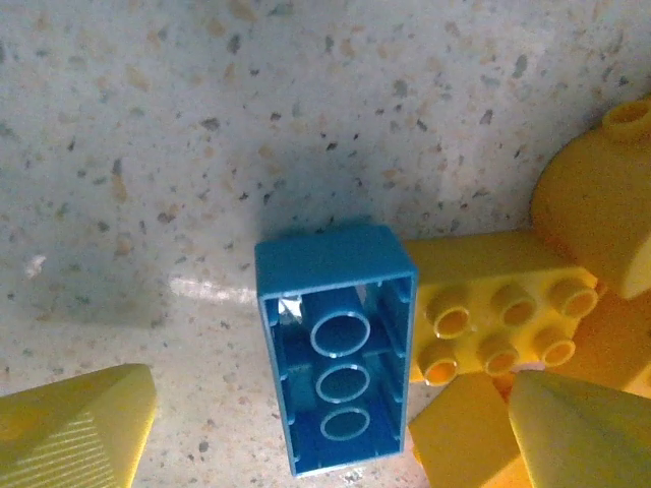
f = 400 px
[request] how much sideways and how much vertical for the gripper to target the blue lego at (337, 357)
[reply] That's 0.1 cm to the right and 0.8 cm up.
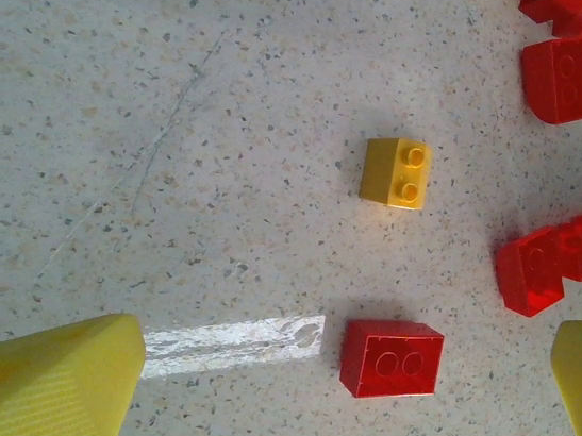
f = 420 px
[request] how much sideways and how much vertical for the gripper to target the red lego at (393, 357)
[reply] That's 2.4 cm to the right and 9.8 cm down.
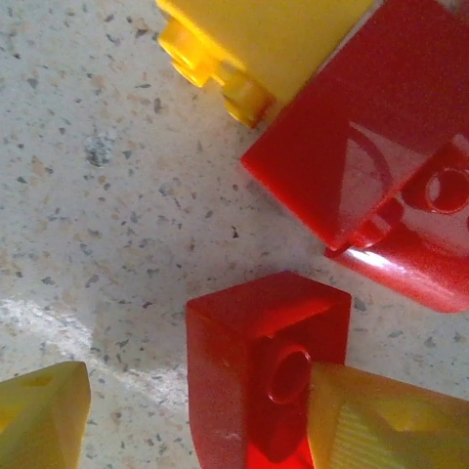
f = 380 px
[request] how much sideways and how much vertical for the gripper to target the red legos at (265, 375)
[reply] That's 1.4 cm to the right and 1.5 cm up.
